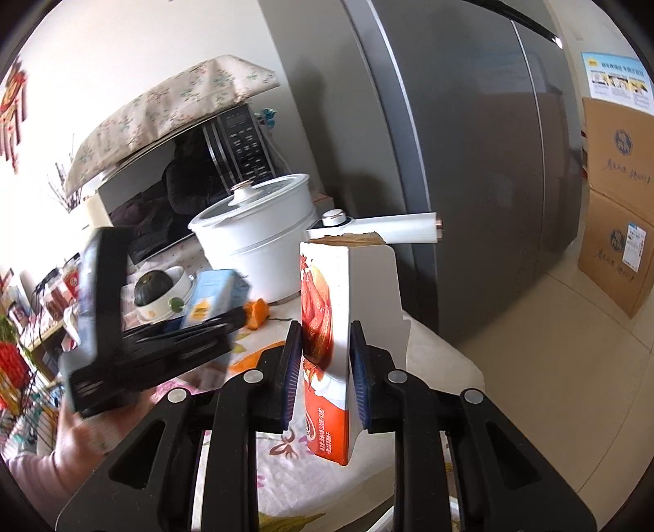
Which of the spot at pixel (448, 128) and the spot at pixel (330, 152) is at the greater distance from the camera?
the spot at pixel (330, 152)
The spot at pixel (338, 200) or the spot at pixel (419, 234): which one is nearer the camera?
the spot at pixel (419, 234)
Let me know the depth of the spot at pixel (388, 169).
approximately 41.5 cm
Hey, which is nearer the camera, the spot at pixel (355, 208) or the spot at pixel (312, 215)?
the spot at pixel (312, 215)
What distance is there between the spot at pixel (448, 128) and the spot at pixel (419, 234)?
approximately 17.3 cm
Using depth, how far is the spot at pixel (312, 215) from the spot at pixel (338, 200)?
approximately 38.4 cm
